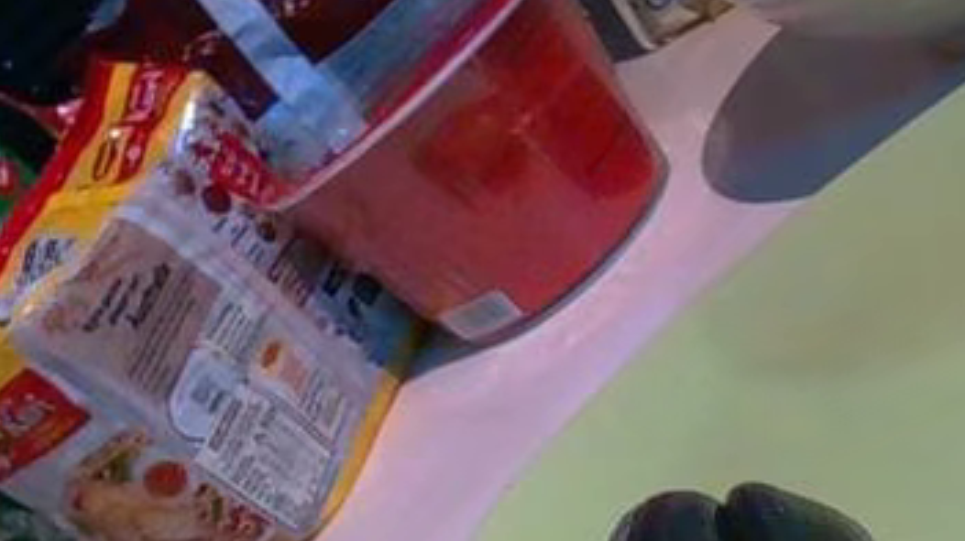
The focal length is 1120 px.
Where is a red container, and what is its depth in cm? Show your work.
Position in the image: (515, 168)
Opposite edges: (387, 286), (607, 59)
Span in the image = sqrt((607 - 387)^2 + (286 - 59)^2) = 316 px
Actual span ≈ 10.8 cm
Depth = focal length * actual span / span in the image = 1120 * 10.8 / 316 = 38.3 cm
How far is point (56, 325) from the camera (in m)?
0.333
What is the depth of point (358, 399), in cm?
41.6
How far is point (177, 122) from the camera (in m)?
0.391
